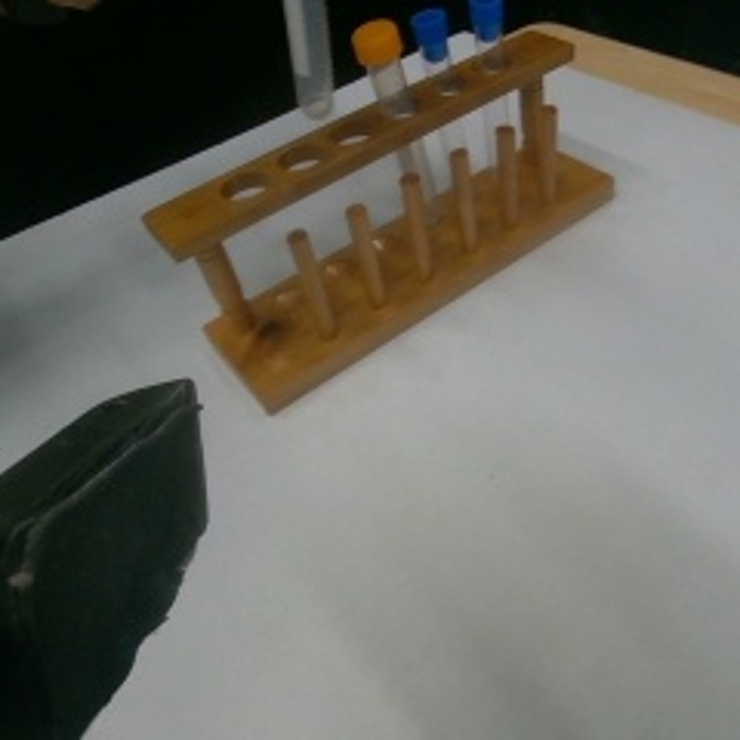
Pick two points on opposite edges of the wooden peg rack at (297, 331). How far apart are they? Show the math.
True size ≈ 20.0 cm
Edge pixels: (219, 307), (556, 139)
Size in pixels = √((556 − 219)² + (307 − 139)²) = 377 px
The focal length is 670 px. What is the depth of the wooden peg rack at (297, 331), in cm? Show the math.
Distance = focal length × true size ÷ size in pixels = 670 × 20.0 ÷ 377 = 35.5 cm
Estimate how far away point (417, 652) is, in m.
0.234
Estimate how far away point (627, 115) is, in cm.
47.1
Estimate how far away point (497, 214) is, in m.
0.380
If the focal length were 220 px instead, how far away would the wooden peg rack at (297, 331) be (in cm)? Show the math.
Distance = focal length × true size ÷ size in pixels = 220 × 20.0 ÷ 377 = 11.7 cm
